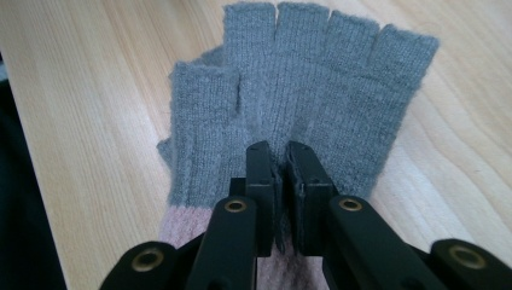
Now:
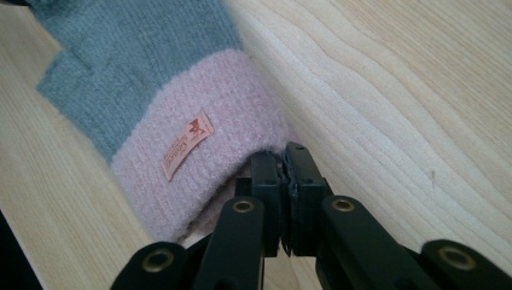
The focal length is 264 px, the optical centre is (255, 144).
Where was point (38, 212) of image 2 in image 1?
[88, 245]
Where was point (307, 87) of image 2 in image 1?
[402, 179]
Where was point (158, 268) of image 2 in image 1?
on the gripper
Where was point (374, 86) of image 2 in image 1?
[482, 196]
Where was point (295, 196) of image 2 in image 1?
on the gripper
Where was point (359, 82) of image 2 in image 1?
[463, 187]
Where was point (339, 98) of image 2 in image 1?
[438, 200]
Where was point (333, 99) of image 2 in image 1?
[430, 200]
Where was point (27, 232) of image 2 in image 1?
[74, 264]
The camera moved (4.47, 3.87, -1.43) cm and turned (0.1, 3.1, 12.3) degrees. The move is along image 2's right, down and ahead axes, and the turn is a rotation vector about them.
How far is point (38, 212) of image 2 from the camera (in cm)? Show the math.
Same point in image 1: (88, 245)
Lens distortion: small
With the camera's turn undone = (88, 245) rotated by (-0.1, -3.1, -12.3) degrees = (94, 285)
Disparity in y = 285 − 212 = 73 px
Pixels from centre = 285 − 144 = 141 px
Depth = (focal length × move down − pixels from centre × move ahead) ÷ disparity = (264 × 3.87 − 141 × (-1.43)) ÷ 73 = (1021.68 − (-201.63)) ÷ 73 = 1223.31 ÷ 73 = 16.8 cm
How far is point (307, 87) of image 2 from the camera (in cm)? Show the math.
Same point in image 1: (402, 179)
Lens distortion: small
With the camera's turn undone = (402, 179) rotated by (-0.1, -3.1, -12.3) degrees = (388, 149)
Disparity in x = 388 − 307 = 81 px
Pixels from centre = 388 − 255 = 133 px
Depth = (focal length × move right − pixels from centre × move ahead) ÷ disparity = (264 × 4.47 − 133 × (-1.43)) ÷ 81 = (1180.08 − (-190.19)) ÷ 81 = 1370.27 ÷ 81 = 16.9 cm
